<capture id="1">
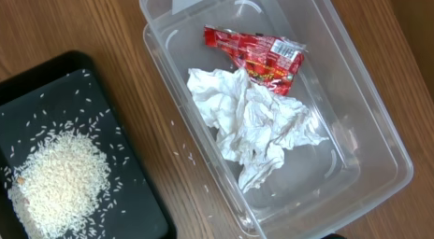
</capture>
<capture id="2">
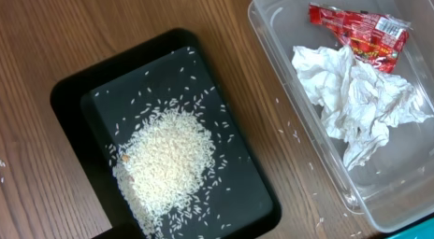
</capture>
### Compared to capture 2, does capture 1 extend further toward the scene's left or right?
right

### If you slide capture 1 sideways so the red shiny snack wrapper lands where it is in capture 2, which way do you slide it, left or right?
right

